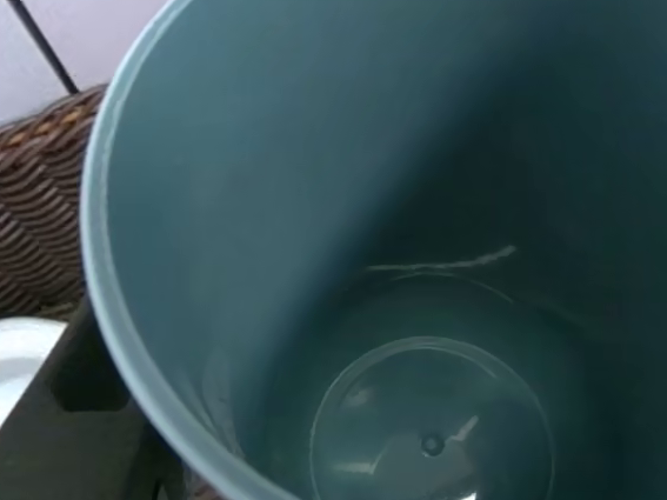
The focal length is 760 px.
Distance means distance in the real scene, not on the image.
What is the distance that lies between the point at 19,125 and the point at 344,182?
0.195 metres

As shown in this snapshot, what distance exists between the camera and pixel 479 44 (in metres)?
0.110

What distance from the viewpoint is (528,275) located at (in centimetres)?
15.2

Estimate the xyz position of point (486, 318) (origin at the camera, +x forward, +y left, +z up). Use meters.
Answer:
(0.163, -0.033, -0.014)

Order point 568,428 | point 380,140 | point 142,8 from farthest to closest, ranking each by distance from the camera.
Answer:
point 142,8 > point 568,428 > point 380,140

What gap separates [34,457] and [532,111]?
8.5 centimetres

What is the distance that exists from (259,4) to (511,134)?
5.2 centimetres

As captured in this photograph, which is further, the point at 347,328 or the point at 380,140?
the point at 347,328

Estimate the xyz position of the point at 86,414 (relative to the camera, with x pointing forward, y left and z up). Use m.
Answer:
(0.088, 0.028, -0.018)

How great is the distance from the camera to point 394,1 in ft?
0.337

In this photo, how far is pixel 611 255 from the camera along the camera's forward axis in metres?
0.126

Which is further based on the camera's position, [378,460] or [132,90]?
[378,460]

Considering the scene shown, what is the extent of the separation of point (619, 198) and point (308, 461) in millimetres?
83

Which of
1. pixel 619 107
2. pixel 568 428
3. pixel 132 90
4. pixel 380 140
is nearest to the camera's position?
pixel 132 90

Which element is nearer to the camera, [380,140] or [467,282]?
[380,140]

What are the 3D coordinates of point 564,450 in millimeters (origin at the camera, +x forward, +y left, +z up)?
(152, -46, -40)

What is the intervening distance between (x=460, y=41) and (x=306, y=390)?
0.271 feet

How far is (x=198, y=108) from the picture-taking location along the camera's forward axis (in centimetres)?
9.5

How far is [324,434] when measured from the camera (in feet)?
0.531

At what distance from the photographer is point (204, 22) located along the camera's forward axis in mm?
88

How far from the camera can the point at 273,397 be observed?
0.153m

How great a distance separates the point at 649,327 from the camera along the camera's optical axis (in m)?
0.121
